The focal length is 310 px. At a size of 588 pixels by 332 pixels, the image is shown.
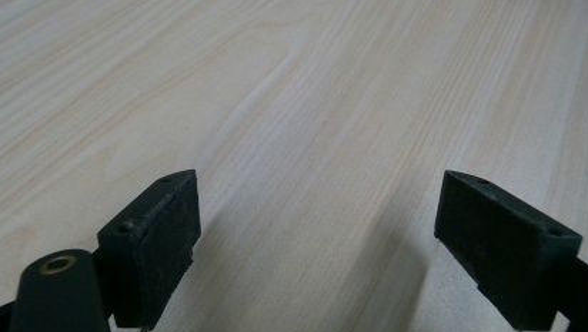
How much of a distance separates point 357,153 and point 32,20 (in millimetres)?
171

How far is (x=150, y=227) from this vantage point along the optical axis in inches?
2.58

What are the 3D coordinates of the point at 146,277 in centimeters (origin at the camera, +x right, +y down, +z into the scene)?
(-3.1, 2.3, 6.4)

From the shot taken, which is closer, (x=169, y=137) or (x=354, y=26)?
(x=169, y=137)

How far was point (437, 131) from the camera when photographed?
0.13m

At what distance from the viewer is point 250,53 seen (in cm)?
14.8

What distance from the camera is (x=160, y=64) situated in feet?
0.47

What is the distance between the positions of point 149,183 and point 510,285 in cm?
11.4

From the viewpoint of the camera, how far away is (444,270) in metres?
0.11

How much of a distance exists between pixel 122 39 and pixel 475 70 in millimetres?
172

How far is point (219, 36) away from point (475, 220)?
0.446ft

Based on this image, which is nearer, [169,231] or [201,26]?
[169,231]

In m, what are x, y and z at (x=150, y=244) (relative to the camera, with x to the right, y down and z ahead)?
(-0.030, 0.017, 0.065)

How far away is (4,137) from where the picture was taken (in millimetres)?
121

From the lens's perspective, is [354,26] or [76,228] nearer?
[76,228]

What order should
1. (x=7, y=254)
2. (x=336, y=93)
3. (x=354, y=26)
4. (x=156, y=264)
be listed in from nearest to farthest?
(x=156, y=264)
(x=7, y=254)
(x=336, y=93)
(x=354, y=26)

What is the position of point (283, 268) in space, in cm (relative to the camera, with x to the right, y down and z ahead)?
(-0.4, 3.5, 10.4)

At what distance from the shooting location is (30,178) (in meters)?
0.11

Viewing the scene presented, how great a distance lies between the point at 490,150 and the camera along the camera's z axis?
129 millimetres

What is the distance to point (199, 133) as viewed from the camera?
0.415ft

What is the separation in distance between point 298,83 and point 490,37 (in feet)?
0.35

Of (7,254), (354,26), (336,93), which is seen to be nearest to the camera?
(7,254)

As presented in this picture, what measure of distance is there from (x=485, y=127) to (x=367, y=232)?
2.91 inches
